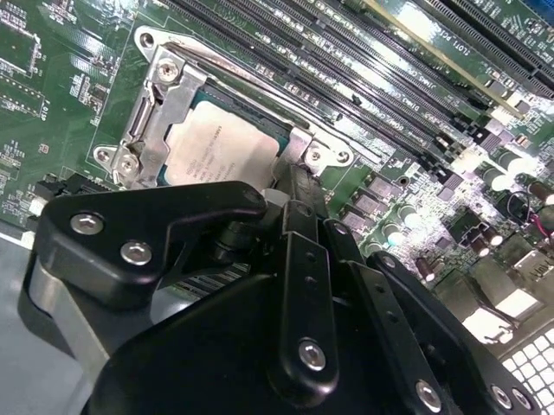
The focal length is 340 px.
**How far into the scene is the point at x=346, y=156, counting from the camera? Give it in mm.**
Estimated at 157 millimeters.

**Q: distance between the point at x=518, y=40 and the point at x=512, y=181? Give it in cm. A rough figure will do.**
About 6 centimeters.

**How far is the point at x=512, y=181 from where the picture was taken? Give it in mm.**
It's 160 millimeters away.

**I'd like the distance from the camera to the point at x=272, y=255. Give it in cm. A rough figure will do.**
It's roughly 10 centimeters from the lens.

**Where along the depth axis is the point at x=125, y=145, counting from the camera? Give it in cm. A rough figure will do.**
Somewhere near 15 centimeters.

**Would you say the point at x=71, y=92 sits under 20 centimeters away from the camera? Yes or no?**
yes

